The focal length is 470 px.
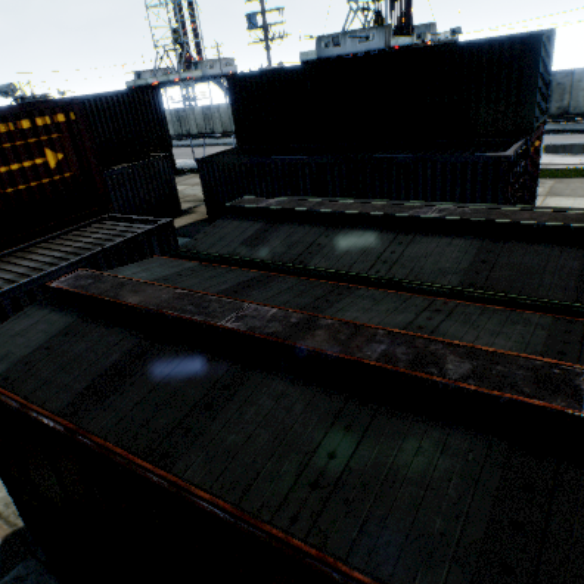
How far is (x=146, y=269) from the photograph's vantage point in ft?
22.4

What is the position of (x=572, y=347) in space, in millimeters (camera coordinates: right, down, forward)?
(2302, 456, 3939)

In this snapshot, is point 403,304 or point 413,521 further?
point 403,304

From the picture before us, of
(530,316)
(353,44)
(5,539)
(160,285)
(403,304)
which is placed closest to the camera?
(530,316)

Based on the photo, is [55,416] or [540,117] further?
[540,117]

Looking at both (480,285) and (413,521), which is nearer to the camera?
(413,521)

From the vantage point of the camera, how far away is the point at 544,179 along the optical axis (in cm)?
2151

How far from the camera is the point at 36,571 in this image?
21.7ft

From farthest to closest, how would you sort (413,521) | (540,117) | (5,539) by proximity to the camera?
(540,117)
(5,539)
(413,521)

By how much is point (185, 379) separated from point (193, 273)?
262 centimetres

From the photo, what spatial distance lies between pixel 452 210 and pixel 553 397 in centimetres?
415

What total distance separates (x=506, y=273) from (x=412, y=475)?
326 cm

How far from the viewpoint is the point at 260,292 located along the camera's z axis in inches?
220

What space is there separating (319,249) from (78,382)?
366cm

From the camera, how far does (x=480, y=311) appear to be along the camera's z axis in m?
4.76

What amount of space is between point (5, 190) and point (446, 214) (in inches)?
380

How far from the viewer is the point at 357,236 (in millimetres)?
6853

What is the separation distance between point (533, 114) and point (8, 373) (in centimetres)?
1589

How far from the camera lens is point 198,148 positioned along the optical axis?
47.4 metres

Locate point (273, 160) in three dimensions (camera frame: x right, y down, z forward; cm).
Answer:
(-72, -496, 1775)

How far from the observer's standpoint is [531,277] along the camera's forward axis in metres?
5.23

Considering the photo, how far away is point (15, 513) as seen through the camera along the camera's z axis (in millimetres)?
7608

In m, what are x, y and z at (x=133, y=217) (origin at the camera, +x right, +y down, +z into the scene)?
(-4.12, -1.92, 12.11)
